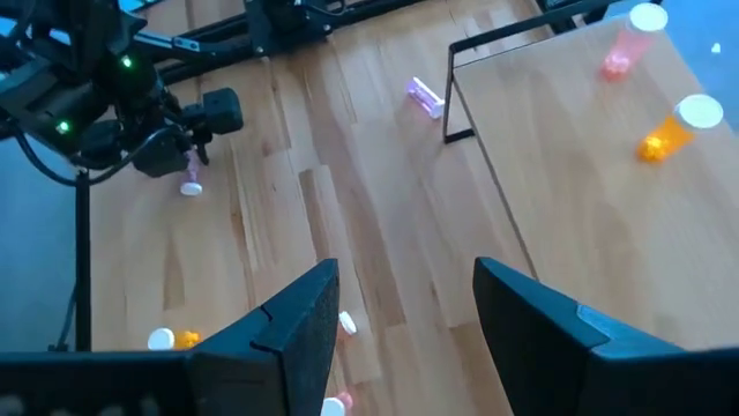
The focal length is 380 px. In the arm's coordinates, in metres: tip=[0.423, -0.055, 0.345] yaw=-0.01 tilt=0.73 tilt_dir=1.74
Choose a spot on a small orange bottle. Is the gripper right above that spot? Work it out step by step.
Small orange bottle: pixel (696, 116)
Going straight down, the gripper lands at: (434, 330)
Gap right in the image ~ 0.190 m
Gap up in the image ~ 0.131 m
Image right, in the arm's axes = (cos(yaw), sin(yaw)) = (cos(-0.01), sin(-0.01)) = (1.000, -0.010)
Image up, in the arm's axes = (-sin(yaw), cos(yaw)) = (0.010, 1.000)
Move = gap right * image right + gap up * image up = 0.190 * (1.000, -0.010) + 0.131 * (0.010, 1.000) = (0.191, 0.129) m
New position = tip + move = (0.423, -0.055) + (0.191, 0.129) = (0.614, 0.074) m
Length of the move = sqrt(0.191**2 + 0.129**2) = 0.230 m
Lined up (within 0.02 m)? 0.230 >= 0.02, so no
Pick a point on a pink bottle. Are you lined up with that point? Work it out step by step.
Pink bottle: pixel (644, 28)
Going straight down, the gripper lands at: (434, 330)
Gap right in the image ~ 0.173 m
Gap up in the image ~ 0.209 m
Image right, in the arm's axes = (cos(yaw), sin(yaw)) = (cos(-0.01), sin(-0.01)) = (1.000, -0.010)
Image up, in the arm's axes = (-sin(yaw), cos(yaw)) = (0.010, 1.000)
Move = gap right * image right + gap up * image up = 0.173 * (1.000, -0.010) + 0.209 * (0.010, 1.000) = (0.175, 0.207) m
New position = tip + move = (0.423, -0.055) + (0.175, 0.207) = (0.598, 0.152) m
Length of the move = sqrt(0.175**2 + 0.207**2) = 0.271 m
Lined up (within 0.02 m)? 0.271 >= 0.02, so no
